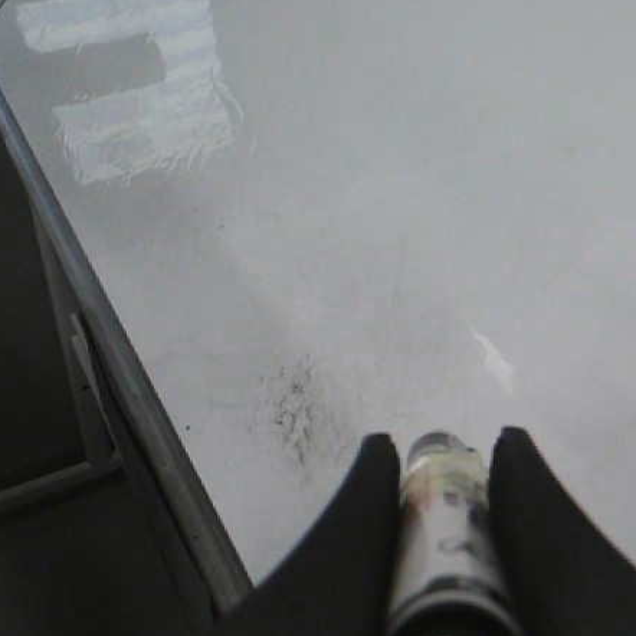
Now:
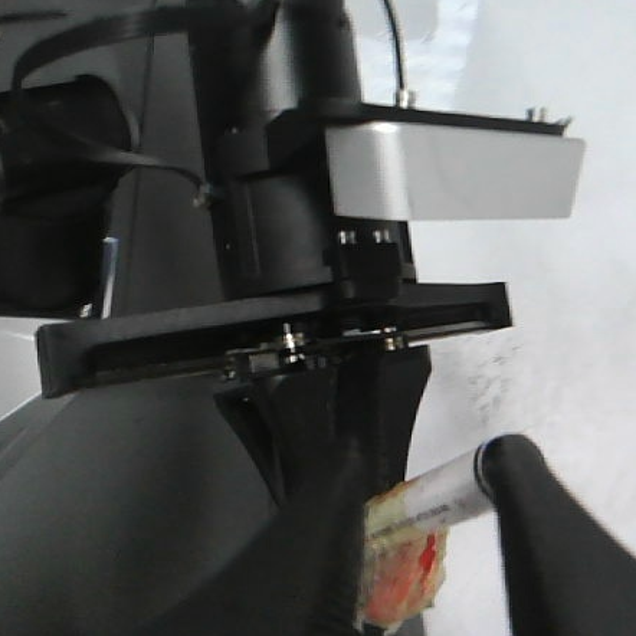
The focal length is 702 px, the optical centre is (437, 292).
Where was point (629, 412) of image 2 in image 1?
[431, 392]
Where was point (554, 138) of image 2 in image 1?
moved
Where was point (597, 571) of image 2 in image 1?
on the gripper
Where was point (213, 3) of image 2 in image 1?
moved
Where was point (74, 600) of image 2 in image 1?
out of view
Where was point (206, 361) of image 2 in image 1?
moved
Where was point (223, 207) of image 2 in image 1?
moved
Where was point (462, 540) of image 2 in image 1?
hidden
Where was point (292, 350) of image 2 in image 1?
out of view
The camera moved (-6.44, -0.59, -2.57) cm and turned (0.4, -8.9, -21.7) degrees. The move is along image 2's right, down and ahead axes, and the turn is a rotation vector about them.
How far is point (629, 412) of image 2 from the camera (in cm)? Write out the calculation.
Match in image 1: (431, 392)
Lens distortion: small
Without the rotation = (431, 392) rotated by (-0.4, 8.9, 21.7) degrees = (500, 409)
Shift in x = 500 - 629 = -129 px
Pixels from centre = 500 - 437 = 63 px
Depth = (focal length * move right - pixels from centre * move ahead) / shift = (702 * (-6.44) - 63 * (-2.57)) / (-129) = (-4520.88 - (-161.91)) / (-129) = -4358.97 / (-129) = 33.8 cm
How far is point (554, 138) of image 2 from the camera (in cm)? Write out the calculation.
Match in image 1: it moved, so can't triangulate
Depth by eye ≈ 18.5 cm
